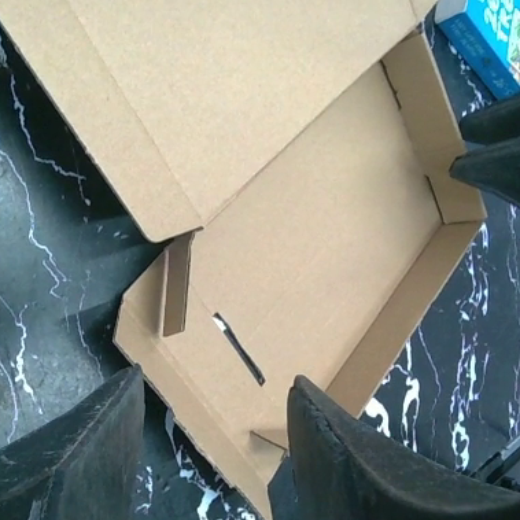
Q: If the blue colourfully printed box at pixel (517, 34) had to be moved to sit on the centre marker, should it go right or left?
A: left
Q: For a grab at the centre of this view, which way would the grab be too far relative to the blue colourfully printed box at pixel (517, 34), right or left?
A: left
